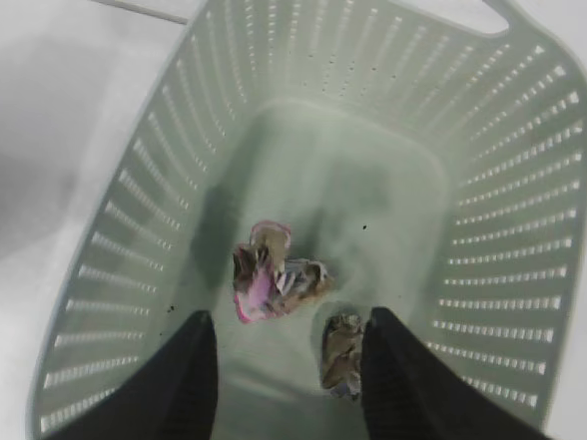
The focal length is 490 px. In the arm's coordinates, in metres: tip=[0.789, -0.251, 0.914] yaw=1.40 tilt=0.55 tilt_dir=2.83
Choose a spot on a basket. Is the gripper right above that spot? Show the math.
Basket: pixel (417, 145)
Spot straight below the gripper: (264, 303)
Error right in the image ≈ 0.083 m
Error up in the image ≈ 0.081 m
Image right, in the arm's axes = (cos(yaw), sin(yaw)) = (cos(1.40), sin(1.40)) = (0.170, 0.985)
Image up, in the arm's axes = (-sin(yaw), cos(yaw)) = (-0.985, 0.170)
Move = error right × image right + error up × image up = 0.083 × (0.170, 0.985) + 0.081 × (-0.985, 0.170) = (-0.066, 0.096) m
Target = tip + move = (0.789, -0.251) + (-0.066, 0.096) = (0.723, -0.155) m
Distance to move = √((-0.066)² + 0.096²) = 0.116 m
Lined up (within 0.02 m)? 0.116 ≥ 0.02, so no
